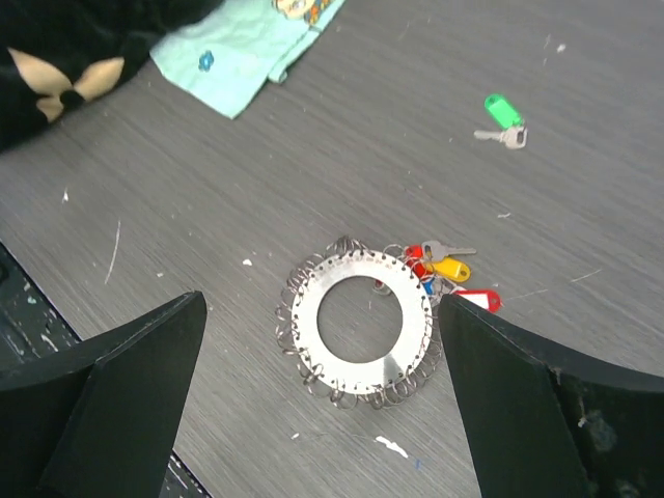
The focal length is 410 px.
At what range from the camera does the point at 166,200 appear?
0.49 meters

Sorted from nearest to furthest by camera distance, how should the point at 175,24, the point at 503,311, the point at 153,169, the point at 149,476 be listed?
the point at 149,476, the point at 503,311, the point at 153,169, the point at 175,24

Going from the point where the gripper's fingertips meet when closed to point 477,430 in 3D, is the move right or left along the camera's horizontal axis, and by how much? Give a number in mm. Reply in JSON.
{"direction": "right", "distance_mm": 44}

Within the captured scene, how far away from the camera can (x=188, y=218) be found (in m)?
0.48

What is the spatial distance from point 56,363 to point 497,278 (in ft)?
1.25

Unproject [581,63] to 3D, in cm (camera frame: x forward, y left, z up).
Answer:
(43.7, -27.7, 20.6)

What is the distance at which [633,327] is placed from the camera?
0.36 m

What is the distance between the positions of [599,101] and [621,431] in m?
0.47

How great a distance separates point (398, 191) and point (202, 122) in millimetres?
268

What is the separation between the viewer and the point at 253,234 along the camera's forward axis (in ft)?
1.50

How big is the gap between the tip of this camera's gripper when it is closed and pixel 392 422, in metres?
0.27

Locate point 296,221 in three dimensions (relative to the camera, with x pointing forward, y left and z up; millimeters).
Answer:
(452, 33, 36)

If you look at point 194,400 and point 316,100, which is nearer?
point 194,400

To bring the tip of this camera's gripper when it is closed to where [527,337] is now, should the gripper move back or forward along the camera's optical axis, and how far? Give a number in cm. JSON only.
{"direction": "back", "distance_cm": 5.0}

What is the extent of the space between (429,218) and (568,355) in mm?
344

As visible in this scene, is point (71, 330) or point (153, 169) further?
point (153, 169)

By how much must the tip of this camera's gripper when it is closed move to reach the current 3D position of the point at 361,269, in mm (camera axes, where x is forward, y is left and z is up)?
(263, -38, 2)

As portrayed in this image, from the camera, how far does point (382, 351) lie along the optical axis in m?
0.40

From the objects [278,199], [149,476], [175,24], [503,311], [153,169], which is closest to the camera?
[149,476]

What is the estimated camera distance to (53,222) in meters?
0.52

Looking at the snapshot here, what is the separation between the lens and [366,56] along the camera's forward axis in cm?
49.7

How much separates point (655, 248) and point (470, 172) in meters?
0.18

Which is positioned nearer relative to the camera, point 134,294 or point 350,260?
point 350,260

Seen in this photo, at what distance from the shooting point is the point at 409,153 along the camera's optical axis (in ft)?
1.47

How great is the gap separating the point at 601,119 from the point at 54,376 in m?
0.50

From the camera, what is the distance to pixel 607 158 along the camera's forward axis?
0.40m

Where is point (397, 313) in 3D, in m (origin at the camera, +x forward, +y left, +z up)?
(0.402, -0.070, -0.059)
